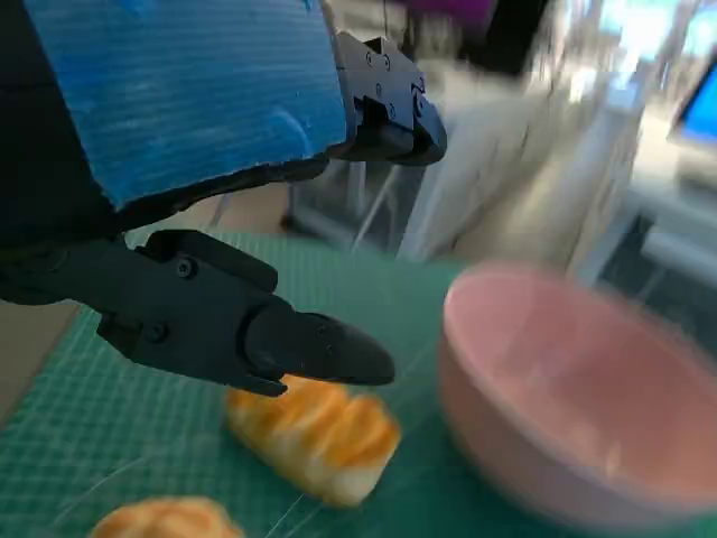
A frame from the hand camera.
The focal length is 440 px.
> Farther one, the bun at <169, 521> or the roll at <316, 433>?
The roll.
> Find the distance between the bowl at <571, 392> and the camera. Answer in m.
0.356 m.
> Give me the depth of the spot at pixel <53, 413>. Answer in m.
0.259 m.
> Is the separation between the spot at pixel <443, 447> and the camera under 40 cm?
Yes.
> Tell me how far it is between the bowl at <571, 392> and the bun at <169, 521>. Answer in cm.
30.8 cm.
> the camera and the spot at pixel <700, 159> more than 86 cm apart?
Yes.
